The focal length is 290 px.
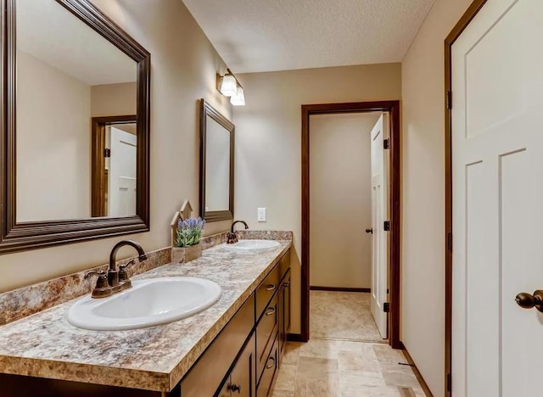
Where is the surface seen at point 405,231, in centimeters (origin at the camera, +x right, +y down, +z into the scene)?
(105, 26, 230)

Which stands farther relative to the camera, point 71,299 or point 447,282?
point 447,282

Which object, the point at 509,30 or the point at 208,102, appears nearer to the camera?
the point at 509,30

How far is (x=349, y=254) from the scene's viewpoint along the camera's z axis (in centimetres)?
387

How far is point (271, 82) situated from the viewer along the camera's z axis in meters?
2.66

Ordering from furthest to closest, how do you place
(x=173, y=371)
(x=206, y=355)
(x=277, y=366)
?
(x=277, y=366), (x=206, y=355), (x=173, y=371)

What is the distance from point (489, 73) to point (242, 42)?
1.65 meters

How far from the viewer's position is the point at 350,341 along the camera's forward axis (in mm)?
2510

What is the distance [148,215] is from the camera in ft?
4.68

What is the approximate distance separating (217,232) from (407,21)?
6.54 feet

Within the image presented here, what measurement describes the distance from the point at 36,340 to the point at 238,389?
668 millimetres

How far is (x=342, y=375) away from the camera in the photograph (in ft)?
6.63

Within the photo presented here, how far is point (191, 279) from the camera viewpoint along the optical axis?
3.80 ft

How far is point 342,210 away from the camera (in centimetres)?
389

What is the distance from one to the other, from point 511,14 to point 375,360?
2209 millimetres

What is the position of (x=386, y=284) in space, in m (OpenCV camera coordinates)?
(1.00, 0.75, 2.53)

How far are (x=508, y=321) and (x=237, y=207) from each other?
6.74 ft

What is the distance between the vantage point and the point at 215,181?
2.25 m

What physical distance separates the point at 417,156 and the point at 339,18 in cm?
105

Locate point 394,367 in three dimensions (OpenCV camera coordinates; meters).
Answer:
(0.89, 1.22, 2.12)

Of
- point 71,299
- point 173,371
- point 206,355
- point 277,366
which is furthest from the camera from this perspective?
point 277,366

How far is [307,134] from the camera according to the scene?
2590mm

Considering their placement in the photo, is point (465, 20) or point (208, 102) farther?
point (208, 102)
